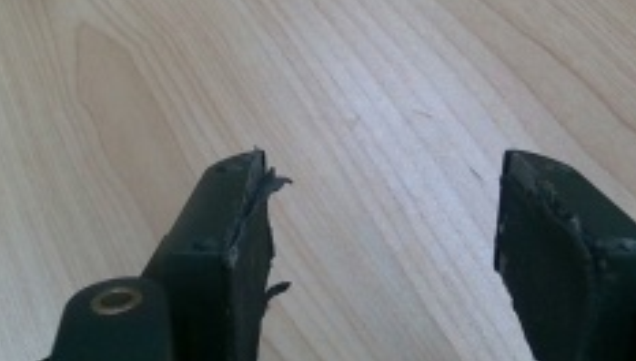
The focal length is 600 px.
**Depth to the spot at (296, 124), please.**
The camera is 190mm from the spot at (296, 124).

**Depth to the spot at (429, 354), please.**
The camera is 157mm from the spot at (429, 354).

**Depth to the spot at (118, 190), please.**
The camera is 191mm from the spot at (118, 190).

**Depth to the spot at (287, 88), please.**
The camera is 196mm from the spot at (287, 88).

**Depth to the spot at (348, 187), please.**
The camera is 179mm from the spot at (348, 187).

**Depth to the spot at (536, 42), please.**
The camera is 189mm from the spot at (536, 42).

